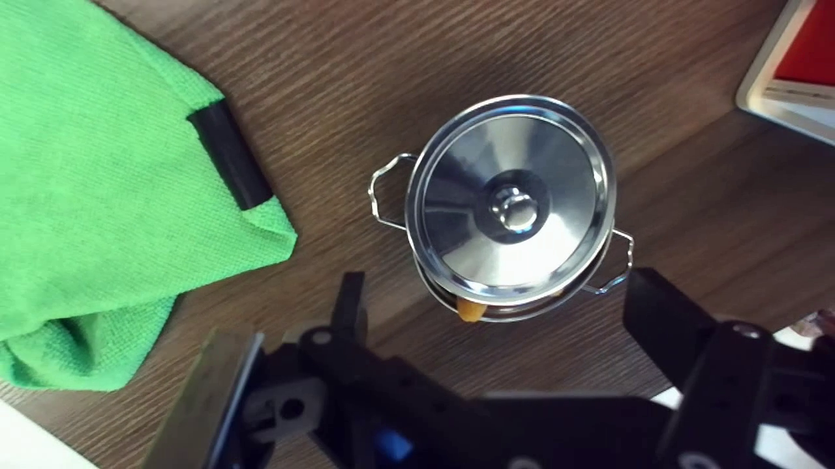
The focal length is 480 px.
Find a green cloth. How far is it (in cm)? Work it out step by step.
Position in the image: (118, 196)
Endpoints: (148, 41), (148, 354)
Size in pixels = 354 - 41 = 313 px
True size ≈ 15.6 cm
Depth = focal length · true size / size in pixels = 480 · 15.6 / 313 = 23.9 cm
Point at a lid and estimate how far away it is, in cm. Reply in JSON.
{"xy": [511, 202], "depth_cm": 20.5}
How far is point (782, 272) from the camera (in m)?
0.295
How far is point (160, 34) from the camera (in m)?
0.204
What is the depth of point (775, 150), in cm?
26.1
